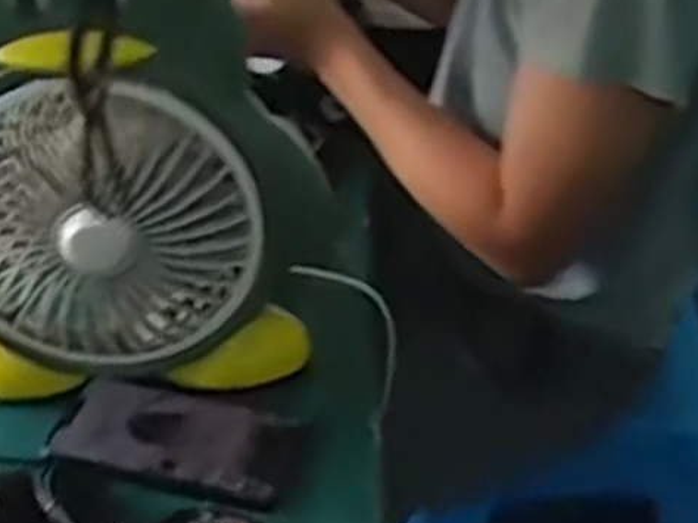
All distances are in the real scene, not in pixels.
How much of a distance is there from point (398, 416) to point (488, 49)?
1.190ft

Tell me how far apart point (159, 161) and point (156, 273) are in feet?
0.240

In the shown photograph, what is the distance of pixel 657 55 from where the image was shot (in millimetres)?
765

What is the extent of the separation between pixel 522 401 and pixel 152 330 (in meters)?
0.400

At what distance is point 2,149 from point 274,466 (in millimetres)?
237

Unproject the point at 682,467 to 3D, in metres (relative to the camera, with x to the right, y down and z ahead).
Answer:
(0.325, 0.201, 1.038)

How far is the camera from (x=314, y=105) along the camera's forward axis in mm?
911

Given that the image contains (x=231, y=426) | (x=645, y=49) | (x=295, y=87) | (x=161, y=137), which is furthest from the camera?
(x=295, y=87)

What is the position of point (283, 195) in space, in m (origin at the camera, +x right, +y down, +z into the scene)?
(-0.040, -0.040, 0.637)

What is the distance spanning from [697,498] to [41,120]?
78.9 cm

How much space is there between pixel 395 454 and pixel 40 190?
52.9cm

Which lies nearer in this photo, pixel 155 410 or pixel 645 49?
pixel 155 410

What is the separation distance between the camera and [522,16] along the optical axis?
74.3cm

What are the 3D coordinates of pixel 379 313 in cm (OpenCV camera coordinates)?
(2.1, 3.7, 75.1)

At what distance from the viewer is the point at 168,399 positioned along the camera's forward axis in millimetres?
658

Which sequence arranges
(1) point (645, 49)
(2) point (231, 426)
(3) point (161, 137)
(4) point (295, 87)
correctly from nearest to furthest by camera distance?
(3) point (161, 137)
(2) point (231, 426)
(1) point (645, 49)
(4) point (295, 87)

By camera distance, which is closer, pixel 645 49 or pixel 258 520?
pixel 258 520

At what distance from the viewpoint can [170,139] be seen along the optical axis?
58.7 centimetres

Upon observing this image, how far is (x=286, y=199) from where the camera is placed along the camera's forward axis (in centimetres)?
64.1

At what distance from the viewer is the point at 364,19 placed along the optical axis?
1.197 meters

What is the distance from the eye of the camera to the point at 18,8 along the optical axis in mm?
555

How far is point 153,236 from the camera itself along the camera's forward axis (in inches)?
24.54
